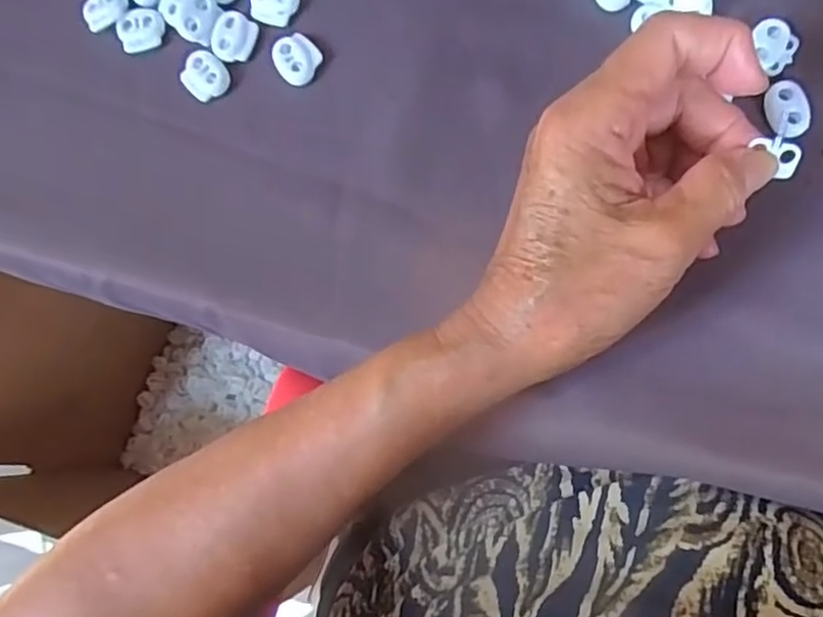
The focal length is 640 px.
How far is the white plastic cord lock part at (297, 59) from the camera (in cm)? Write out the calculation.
Edges: (279, 38), (312, 80)
True span ≈ 2.4 cm
Apparent span = √((312 - 279)² + (80 - 38)²) = 53 px
Depth = focal length · true span / apparent span = 640 · 2.4 / 53 = 29.0 cm
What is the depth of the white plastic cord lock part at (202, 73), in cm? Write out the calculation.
Edges: (187, 57), (224, 94)
True span ≈ 2.4 cm
Apparent span = √((224 - 187)² + (94 - 57)²) = 52 px
Depth = focal length · true span / apparent span = 640 · 2.4 / 52 = 29.5 cm
